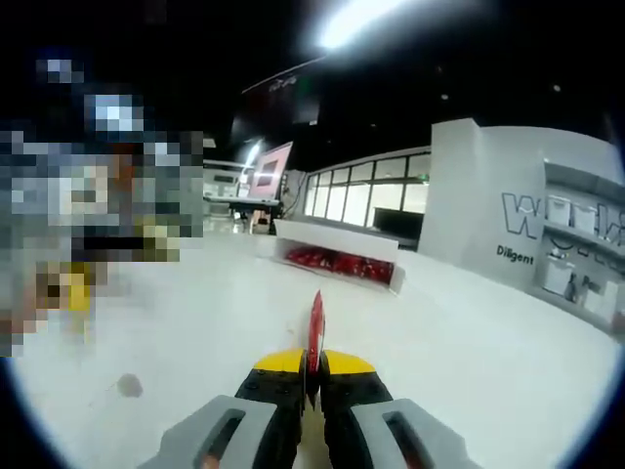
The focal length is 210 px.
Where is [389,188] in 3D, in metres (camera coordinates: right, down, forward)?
(1.429, -1.200, 3.631)

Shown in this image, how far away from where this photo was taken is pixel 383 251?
1.139ft

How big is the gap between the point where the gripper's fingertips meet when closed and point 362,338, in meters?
0.07

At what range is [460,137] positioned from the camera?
1817 mm

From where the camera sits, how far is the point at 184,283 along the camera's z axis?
23.1 cm

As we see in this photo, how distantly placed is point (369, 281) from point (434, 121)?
3101 millimetres

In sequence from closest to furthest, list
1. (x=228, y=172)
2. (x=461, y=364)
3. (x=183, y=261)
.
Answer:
1. (x=461, y=364)
2. (x=183, y=261)
3. (x=228, y=172)

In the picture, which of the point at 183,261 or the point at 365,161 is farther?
the point at 365,161

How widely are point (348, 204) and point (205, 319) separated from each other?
4.73m

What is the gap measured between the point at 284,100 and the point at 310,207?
449.7 cm

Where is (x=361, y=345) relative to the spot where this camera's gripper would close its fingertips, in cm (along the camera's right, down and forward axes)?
(3.2, 3.0, 4.1)

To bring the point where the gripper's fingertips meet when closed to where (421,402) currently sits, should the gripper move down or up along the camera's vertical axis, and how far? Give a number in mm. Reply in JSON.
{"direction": "down", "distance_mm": 46}

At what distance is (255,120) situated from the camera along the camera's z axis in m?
0.79

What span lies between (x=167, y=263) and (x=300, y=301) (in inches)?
9.43

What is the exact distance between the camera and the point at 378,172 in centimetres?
387.7

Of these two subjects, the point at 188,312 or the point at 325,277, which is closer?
the point at 188,312

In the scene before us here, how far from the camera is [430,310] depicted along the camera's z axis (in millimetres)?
262

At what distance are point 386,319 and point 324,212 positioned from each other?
489.6cm

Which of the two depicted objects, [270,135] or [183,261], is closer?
[183,261]

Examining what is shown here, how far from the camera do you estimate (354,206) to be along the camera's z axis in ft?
14.65

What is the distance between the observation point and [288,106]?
0.67m

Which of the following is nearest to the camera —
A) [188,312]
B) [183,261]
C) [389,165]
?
[188,312]

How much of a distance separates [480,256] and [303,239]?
7.590 feet

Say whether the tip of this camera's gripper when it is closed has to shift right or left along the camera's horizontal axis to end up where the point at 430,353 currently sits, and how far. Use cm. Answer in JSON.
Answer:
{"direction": "right", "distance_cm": 9.9}

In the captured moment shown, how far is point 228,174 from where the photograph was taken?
4.58 metres

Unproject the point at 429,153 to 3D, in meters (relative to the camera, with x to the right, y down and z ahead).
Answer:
(1.933, -1.635, 2.801)

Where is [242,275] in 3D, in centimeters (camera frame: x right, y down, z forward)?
(-11.3, 3.8, 31.1)
